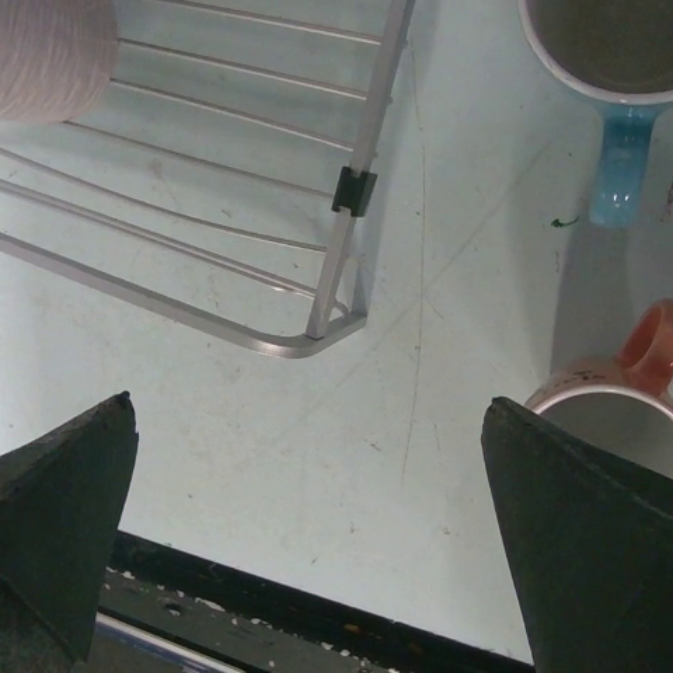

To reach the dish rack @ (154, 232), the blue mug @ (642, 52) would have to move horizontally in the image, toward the left.
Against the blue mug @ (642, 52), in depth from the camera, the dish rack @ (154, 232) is farther.
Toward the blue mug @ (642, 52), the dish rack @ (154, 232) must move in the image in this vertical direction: up.
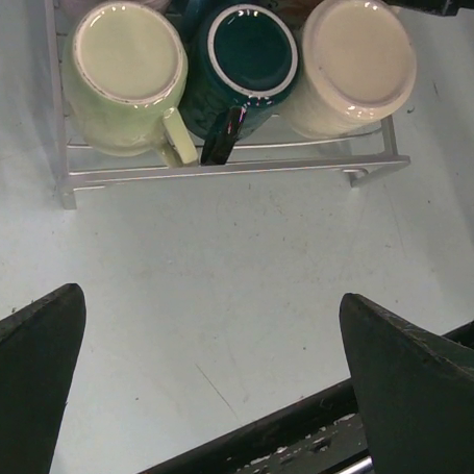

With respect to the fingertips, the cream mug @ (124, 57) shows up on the left side of the frame.
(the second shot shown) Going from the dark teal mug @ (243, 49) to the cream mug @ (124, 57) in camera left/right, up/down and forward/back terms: 8.0 centimetres to the left, 1.8 centimetres down and 2.8 centimetres back.
